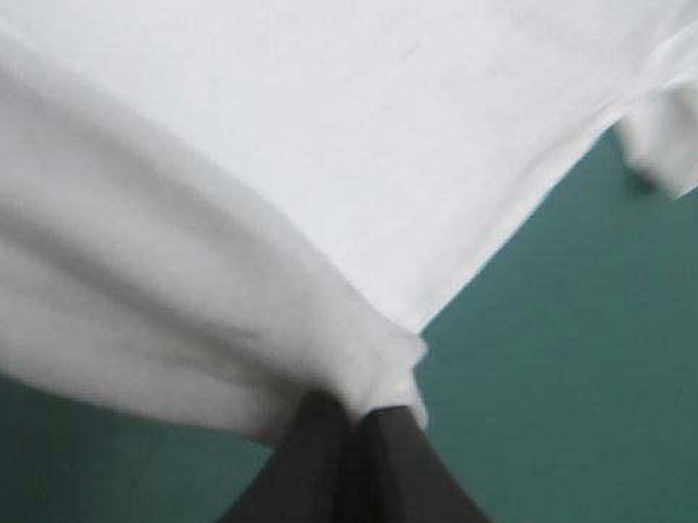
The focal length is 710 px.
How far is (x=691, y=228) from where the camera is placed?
1.098ft

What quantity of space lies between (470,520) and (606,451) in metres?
0.286

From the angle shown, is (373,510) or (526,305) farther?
(526,305)

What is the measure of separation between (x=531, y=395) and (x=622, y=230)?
8.5 cm

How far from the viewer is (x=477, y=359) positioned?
12.21 inches

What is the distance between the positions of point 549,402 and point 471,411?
0.129 feet

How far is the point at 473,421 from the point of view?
0.314 m

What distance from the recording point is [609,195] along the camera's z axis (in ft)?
1.042

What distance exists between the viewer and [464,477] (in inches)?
12.43

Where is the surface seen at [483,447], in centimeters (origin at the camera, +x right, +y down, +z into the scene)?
(5.9, 8.2, 31.8)

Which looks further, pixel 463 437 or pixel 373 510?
pixel 463 437

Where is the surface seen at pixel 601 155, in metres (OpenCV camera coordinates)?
(0.111, -0.047, 0.315)

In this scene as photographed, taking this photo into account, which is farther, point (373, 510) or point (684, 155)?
point (684, 155)

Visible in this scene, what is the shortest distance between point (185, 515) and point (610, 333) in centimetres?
20.1

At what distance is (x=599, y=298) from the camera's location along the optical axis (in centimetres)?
32.5

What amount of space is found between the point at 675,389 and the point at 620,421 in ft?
0.109

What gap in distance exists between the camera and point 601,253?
322 mm

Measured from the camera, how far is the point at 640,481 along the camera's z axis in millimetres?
349

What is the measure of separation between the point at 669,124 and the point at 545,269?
0.082 metres

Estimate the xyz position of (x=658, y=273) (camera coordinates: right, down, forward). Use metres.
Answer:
(0.143, 0.006, 0.333)

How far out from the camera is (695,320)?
345 millimetres
